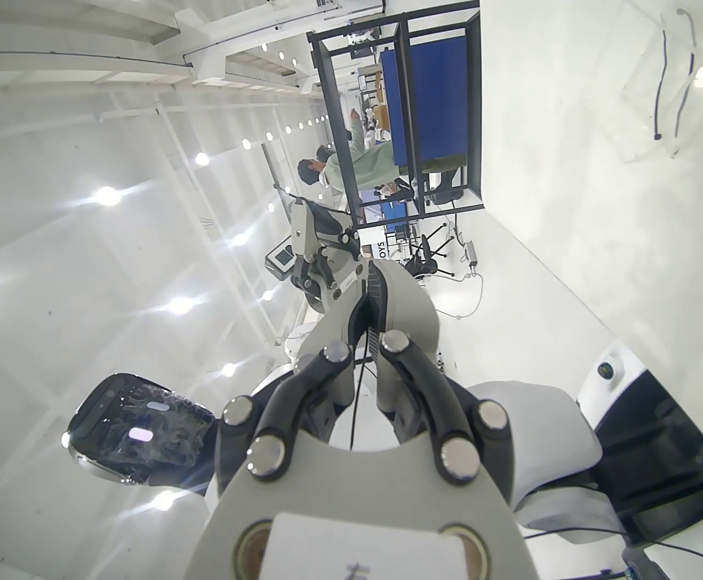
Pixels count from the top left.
distance from camera to the point at (581,57) ... 27.2 cm.
distance from camera to the point at (641,369) ... 59.9 cm.
distance from camera to the point at (453,83) ... 136.2 cm.
distance from camera to the point at (599,206) ... 29.1 cm.
